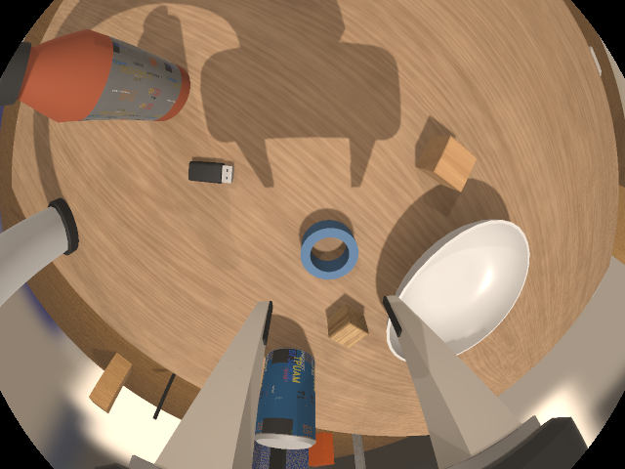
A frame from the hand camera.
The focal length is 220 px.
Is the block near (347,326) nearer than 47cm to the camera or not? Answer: Yes
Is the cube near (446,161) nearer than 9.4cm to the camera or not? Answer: No
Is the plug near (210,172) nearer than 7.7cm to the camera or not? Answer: No
